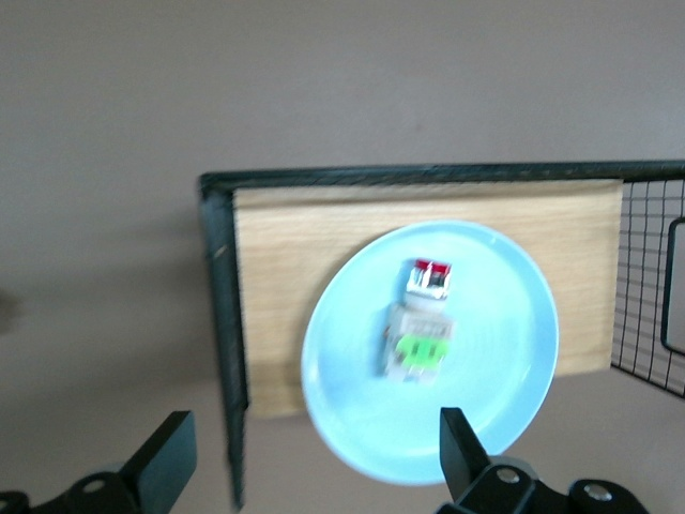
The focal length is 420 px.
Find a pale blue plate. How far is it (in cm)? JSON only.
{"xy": [379, 423], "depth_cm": 29.7}
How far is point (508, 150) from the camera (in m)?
0.464
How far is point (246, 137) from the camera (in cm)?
40.5
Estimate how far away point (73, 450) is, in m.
0.414
